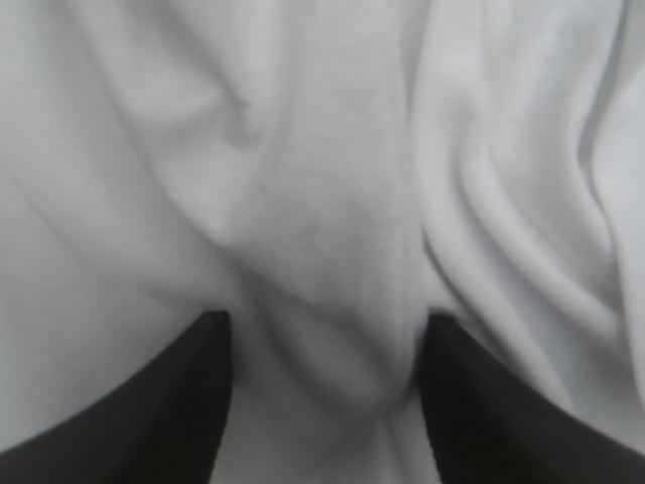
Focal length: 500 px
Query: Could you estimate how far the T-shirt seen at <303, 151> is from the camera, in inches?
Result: 4.1
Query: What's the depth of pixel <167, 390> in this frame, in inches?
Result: 3.3
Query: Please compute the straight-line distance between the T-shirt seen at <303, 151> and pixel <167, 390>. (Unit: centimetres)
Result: 5.2
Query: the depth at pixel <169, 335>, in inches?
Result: 4.7
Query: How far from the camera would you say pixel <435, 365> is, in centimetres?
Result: 10.8
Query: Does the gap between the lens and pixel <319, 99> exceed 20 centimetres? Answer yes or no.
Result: no
